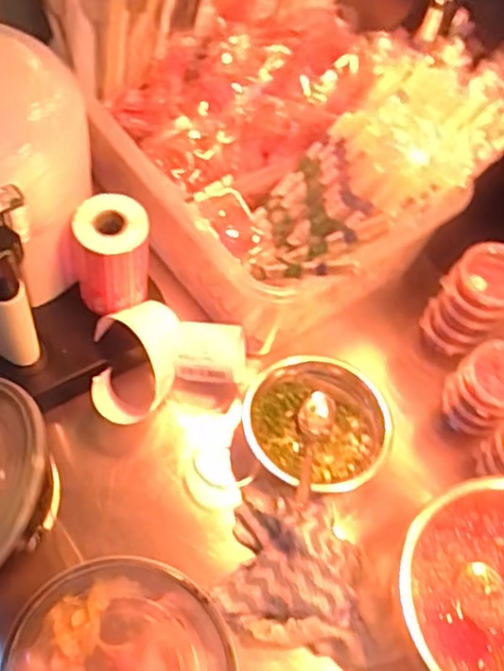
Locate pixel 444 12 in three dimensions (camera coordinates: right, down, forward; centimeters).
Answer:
(16.2, -27.4, 67.3)

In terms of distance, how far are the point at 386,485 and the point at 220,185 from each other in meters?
0.322

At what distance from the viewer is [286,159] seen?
0.672 metres

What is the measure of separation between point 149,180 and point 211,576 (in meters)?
0.366

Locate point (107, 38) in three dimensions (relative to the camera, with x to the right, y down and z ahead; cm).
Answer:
(-14.2, -26.7, 66.0)

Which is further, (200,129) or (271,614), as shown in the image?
(200,129)

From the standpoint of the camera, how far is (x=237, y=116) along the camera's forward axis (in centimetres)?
67.4

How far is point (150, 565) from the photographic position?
47.8 centimetres

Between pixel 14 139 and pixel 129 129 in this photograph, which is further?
pixel 129 129

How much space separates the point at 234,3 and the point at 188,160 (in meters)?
0.157

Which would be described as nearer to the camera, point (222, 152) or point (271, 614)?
point (271, 614)

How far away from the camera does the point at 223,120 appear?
677mm

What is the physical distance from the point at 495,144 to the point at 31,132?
408 millimetres

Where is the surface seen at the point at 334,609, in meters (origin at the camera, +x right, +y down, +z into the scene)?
(0.065, 0.225, 0.513)

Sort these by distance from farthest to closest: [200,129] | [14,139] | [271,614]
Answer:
[200,129]
[14,139]
[271,614]

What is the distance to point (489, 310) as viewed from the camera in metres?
0.660

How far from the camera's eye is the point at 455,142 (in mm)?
649

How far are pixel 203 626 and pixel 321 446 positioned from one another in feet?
0.728

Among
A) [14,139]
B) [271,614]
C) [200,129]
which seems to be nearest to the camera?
[271,614]

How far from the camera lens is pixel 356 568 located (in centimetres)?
55.7

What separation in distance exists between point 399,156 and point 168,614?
15.84 inches

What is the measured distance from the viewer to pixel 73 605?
0.459 metres

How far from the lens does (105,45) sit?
663 mm
